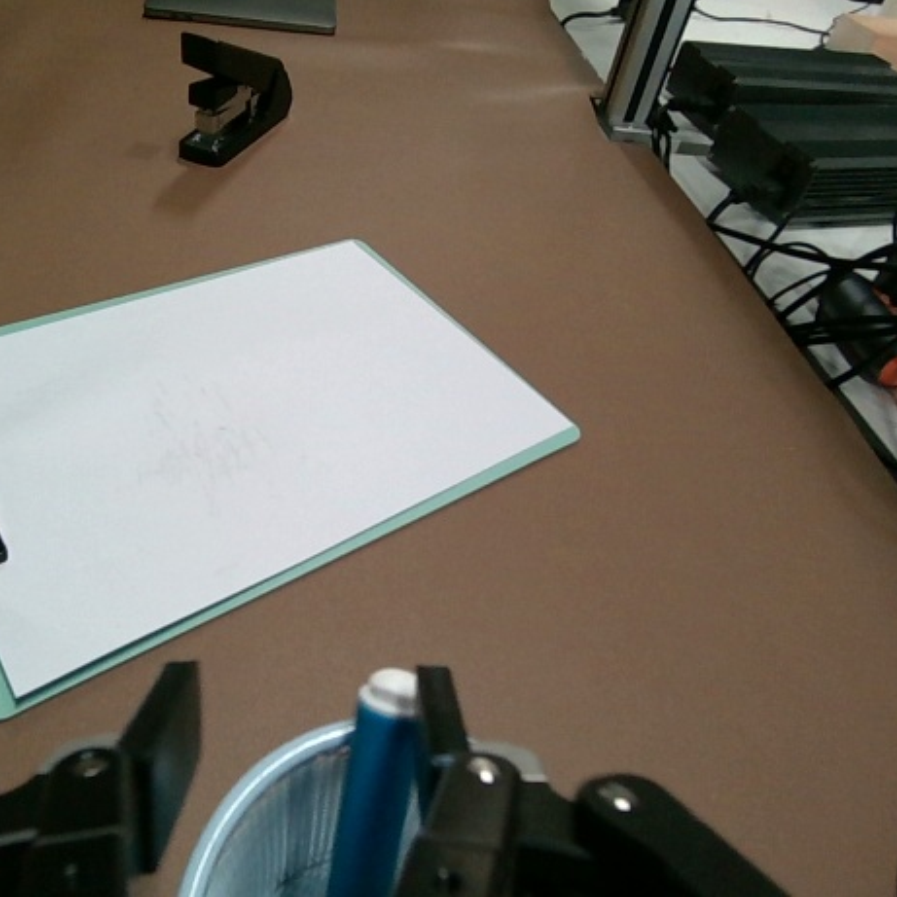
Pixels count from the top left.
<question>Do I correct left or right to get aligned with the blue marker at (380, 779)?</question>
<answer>right</answer>
